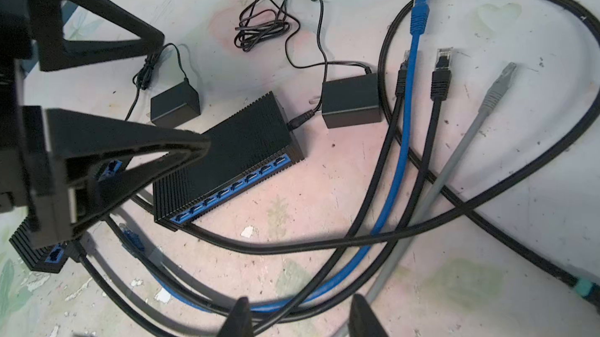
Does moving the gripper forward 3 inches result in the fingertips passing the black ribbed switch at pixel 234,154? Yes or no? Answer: no
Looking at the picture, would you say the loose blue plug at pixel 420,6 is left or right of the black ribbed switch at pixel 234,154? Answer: right
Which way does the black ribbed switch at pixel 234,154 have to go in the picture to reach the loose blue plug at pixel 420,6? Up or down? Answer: up
